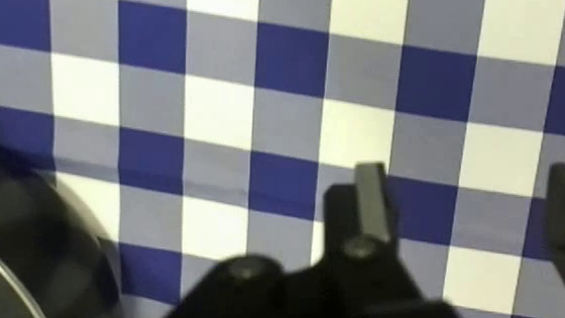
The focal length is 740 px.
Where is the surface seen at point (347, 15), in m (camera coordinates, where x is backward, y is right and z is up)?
(-0.426, 0.038, 0.083)

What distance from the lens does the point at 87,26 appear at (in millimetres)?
463

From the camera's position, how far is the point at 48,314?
0.413m

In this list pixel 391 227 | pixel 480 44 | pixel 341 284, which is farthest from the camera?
pixel 480 44

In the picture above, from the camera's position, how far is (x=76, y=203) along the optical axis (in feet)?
1.671

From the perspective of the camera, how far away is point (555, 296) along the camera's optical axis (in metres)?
0.462

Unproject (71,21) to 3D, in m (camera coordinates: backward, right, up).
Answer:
(-0.464, -0.130, 0.085)

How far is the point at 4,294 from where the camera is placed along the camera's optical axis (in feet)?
1.504

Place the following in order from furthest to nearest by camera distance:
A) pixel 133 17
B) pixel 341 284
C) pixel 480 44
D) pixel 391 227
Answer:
pixel 133 17 → pixel 480 44 → pixel 391 227 → pixel 341 284

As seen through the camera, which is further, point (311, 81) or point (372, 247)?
point (311, 81)

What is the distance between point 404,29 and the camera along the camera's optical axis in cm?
42.1

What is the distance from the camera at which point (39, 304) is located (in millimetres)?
410

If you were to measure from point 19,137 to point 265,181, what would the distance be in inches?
6.56

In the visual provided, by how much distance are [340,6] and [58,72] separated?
0.611 ft

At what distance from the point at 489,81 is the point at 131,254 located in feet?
0.872

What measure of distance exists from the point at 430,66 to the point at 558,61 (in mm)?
72

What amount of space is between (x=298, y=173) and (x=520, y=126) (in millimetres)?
139

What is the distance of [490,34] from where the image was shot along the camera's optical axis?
0.412 m

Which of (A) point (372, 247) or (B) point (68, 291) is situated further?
(B) point (68, 291)

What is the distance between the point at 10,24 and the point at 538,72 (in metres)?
0.323

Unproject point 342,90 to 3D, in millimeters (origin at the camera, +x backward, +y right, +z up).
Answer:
(-443, 36, 41)

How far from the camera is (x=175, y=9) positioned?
0.447 m

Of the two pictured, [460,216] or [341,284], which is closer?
[341,284]
